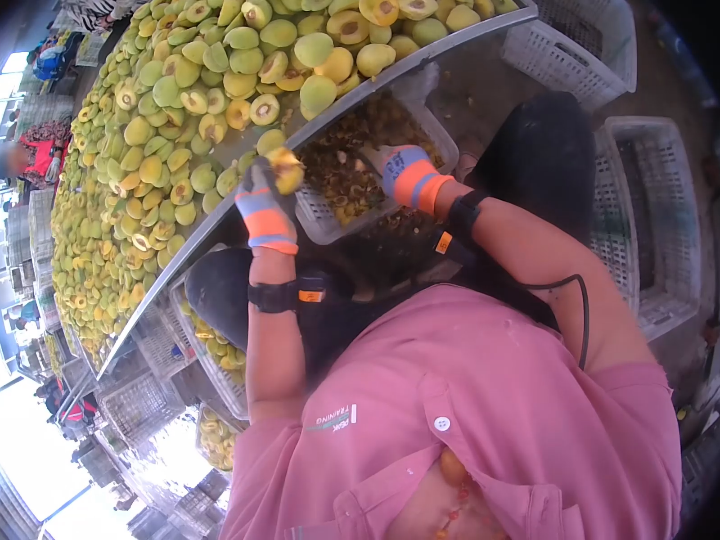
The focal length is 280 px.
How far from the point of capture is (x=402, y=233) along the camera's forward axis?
817 millimetres

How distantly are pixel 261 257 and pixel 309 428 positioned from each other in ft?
0.656

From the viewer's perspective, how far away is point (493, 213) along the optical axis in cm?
30.8

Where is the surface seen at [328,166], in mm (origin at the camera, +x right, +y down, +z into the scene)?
(-80, -274, 690)

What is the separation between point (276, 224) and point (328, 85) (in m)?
0.214

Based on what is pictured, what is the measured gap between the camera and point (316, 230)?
59.2 centimetres

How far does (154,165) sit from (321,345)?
1.942ft

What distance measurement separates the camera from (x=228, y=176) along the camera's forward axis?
443mm

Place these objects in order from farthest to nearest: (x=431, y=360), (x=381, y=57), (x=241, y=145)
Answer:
(x=241, y=145)
(x=381, y=57)
(x=431, y=360)

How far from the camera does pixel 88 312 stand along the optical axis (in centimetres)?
75.6

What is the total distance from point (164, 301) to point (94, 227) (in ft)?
1.408

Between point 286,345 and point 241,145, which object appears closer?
point 286,345

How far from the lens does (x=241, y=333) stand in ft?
1.295

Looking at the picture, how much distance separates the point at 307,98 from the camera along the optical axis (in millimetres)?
322

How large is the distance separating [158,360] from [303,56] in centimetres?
133.3

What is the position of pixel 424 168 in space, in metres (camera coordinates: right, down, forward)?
(0.093, -0.145, 0.372)

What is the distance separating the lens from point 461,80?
0.669 meters

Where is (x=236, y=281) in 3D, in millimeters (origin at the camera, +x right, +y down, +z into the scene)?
(-184, 16, 385)

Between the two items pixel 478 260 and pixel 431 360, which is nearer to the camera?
pixel 431 360

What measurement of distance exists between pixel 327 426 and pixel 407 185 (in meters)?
0.318

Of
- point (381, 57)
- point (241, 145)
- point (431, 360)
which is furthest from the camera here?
point (241, 145)

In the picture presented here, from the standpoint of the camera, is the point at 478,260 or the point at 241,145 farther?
the point at 241,145

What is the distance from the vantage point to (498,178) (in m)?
0.323
